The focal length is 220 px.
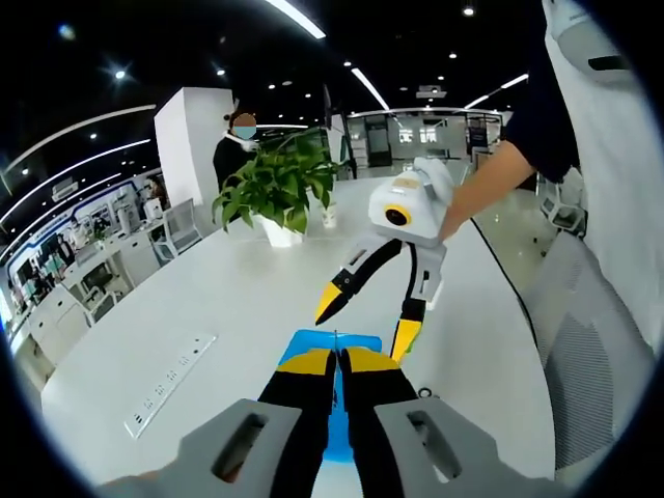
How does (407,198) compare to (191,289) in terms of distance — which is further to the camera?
(191,289)

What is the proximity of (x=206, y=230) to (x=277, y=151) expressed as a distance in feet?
8.61

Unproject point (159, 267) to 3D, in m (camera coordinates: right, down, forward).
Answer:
(-2.012, 0.190, 1.894)

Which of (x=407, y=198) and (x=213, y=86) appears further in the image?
(x=213, y=86)

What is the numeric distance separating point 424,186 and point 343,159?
181.3cm

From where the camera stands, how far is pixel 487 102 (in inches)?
149.32

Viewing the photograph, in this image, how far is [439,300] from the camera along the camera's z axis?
370 millimetres

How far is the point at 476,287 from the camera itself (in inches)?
14.67

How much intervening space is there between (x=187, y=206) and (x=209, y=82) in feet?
6.85

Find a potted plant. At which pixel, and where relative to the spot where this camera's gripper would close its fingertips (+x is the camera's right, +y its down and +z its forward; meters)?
[281, 186], offset (-0.141, -0.221, 0.413)

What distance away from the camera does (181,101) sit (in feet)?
6.39

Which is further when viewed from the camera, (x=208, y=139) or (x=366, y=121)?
(x=366, y=121)

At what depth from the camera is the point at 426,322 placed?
331 millimetres

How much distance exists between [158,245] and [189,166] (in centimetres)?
122.6

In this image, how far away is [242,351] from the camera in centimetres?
33.0

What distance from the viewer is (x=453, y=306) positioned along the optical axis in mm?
347

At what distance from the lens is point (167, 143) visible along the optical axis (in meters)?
2.32

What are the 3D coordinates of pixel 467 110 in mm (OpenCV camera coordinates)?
(3497, -3727, 4167)
